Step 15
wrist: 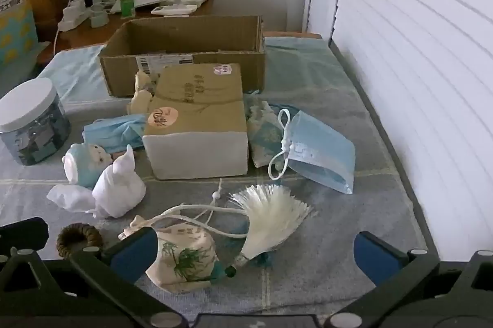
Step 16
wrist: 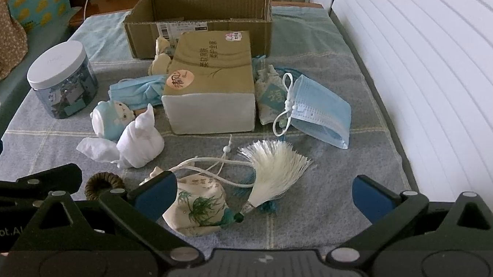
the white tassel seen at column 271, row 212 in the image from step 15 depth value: 26.3 centimeters
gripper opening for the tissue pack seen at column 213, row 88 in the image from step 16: 9.2 centimeters
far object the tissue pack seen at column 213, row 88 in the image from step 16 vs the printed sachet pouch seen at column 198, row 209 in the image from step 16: the tissue pack
